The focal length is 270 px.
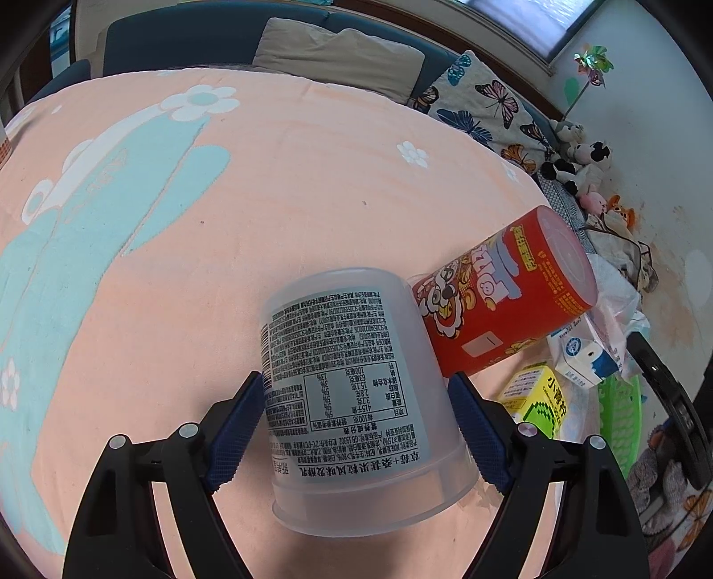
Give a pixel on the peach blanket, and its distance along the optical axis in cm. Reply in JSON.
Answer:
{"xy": [223, 223], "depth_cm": 17.2}

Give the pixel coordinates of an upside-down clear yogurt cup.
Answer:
(352, 383)

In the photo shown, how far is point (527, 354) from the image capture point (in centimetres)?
22.4

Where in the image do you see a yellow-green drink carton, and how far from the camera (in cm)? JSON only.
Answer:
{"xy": [535, 397], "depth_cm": 15.3}

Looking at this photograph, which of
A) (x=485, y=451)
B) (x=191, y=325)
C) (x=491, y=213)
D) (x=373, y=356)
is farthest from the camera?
(x=491, y=213)

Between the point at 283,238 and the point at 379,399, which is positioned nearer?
the point at 379,399

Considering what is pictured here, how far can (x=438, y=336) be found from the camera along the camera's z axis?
0.490 ft

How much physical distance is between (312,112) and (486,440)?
0.331 meters

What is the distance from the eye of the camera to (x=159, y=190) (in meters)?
0.163

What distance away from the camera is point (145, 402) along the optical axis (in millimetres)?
116

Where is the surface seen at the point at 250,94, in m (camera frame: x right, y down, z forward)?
(-0.127, -0.251, 0.241)

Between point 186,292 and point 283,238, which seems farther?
point 283,238

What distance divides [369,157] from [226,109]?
0.558 ft

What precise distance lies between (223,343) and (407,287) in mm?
107

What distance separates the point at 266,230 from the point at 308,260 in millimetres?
37

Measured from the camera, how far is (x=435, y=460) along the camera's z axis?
0.082 m

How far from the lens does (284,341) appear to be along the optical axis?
10.8cm

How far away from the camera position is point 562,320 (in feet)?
0.333

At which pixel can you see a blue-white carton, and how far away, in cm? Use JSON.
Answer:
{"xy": [584, 356], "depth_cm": 14.7}

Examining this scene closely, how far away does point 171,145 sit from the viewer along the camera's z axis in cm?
18.1

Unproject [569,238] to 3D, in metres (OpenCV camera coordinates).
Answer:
(0.109, -0.033, 0.106)

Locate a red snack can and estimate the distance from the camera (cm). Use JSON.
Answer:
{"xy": [504, 294], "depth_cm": 11.1}
